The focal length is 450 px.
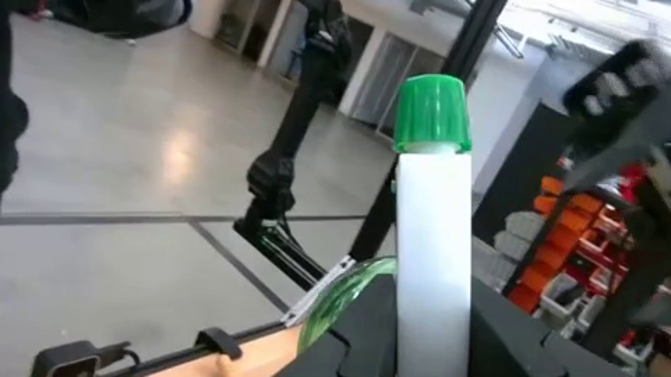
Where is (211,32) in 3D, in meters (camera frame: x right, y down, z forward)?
(-1.583, -1.997, 6.085)

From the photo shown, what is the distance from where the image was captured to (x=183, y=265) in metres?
2.317

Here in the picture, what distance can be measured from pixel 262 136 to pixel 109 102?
160.8 centimetres

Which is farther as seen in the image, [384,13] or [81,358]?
[384,13]

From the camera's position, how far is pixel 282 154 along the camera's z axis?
0.847 metres

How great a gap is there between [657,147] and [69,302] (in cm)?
200.3

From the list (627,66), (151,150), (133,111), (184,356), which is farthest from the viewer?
(133,111)

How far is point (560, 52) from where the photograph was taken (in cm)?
474.5

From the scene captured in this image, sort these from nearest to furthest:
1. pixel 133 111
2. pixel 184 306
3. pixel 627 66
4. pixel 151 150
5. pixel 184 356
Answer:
pixel 627 66 < pixel 184 356 < pixel 184 306 < pixel 151 150 < pixel 133 111

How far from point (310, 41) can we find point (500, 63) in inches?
188.84

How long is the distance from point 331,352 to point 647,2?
472.7 centimetres

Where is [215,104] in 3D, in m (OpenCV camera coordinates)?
(-1.356, -0.956, 5.354)

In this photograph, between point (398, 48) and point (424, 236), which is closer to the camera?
point (424, 236)

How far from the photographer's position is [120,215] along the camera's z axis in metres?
2.494

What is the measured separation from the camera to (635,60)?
23.0 cm

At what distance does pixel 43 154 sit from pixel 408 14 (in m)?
4.110

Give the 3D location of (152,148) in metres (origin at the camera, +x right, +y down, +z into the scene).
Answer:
(-1.361, -0.292, 3.531)

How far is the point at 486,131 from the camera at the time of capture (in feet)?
16.594

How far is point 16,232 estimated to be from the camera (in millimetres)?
2024

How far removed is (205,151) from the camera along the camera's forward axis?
3.992 meters

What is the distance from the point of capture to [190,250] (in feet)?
8.094

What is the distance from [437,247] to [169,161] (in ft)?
11.794

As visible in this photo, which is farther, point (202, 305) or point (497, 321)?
point (202, 305)
